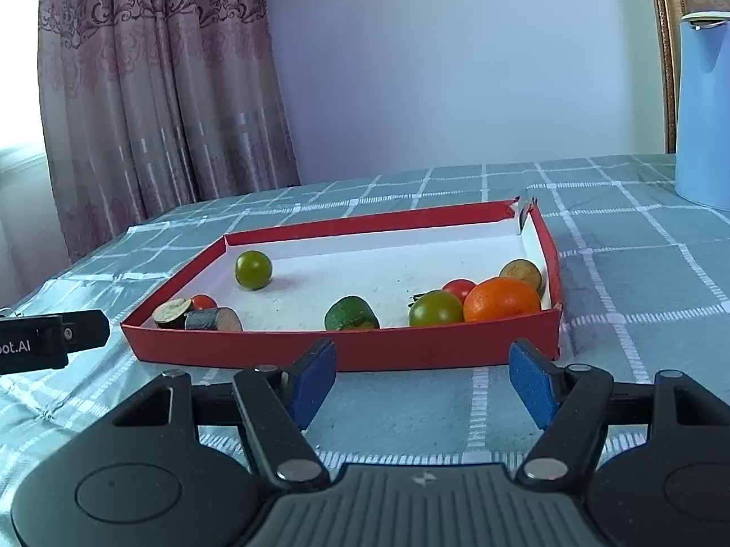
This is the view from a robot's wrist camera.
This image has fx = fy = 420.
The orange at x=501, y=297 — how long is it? 4 cm
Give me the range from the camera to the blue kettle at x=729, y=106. 36 cm
